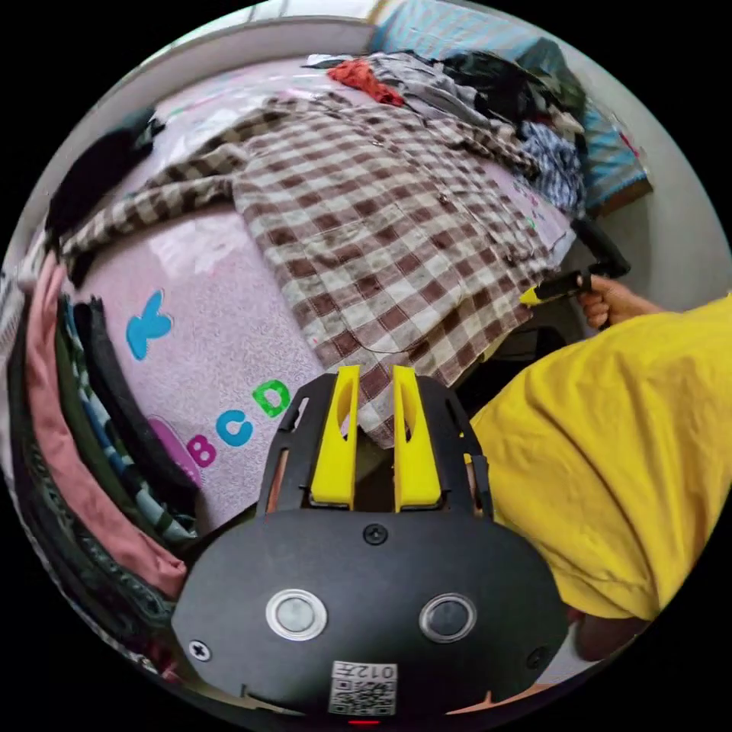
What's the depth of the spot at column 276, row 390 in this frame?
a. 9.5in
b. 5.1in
a.
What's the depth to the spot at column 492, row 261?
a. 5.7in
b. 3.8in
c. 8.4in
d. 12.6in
d.
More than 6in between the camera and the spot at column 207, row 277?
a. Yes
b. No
a.
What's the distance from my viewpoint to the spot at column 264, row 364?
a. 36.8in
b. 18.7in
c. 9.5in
c.
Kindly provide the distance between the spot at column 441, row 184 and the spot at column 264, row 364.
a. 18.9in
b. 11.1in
a.
